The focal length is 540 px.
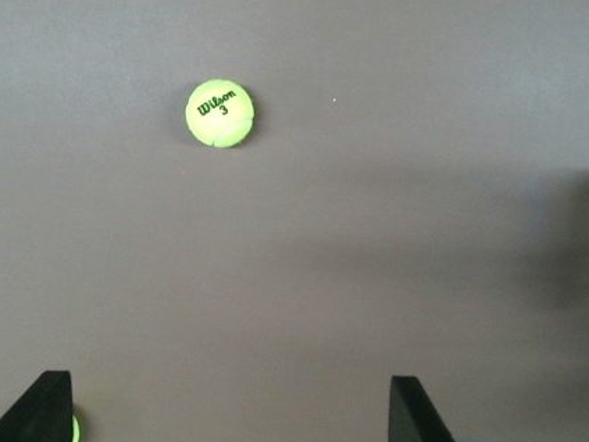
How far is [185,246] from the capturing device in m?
0.605

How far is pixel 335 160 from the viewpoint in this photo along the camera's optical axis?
1.952 feet

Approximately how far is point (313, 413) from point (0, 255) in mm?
409

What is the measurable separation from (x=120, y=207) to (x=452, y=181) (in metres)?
0.371

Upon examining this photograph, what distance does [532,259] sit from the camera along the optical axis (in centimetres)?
63.0

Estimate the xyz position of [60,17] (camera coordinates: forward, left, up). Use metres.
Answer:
(0.548, 0.248, 0.216)

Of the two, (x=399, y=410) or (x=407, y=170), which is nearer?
(x=399, y=410)

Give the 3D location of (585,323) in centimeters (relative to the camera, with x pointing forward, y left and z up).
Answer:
(64.9, -33.9, -11.9)

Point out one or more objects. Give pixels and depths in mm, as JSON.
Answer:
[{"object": "tennis ball", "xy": [220, 116], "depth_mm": 517}]

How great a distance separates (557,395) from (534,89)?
363mm

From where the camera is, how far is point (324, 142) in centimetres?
59.0

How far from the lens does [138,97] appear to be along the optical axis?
1.869 feet

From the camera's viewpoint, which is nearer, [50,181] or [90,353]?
[50,181]

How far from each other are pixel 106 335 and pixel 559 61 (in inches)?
23.28

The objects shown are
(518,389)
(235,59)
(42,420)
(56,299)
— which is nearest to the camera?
(42,420)

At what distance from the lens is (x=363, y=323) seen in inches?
25.00

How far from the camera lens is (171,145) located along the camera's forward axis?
0.582m

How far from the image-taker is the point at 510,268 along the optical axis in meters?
0.631
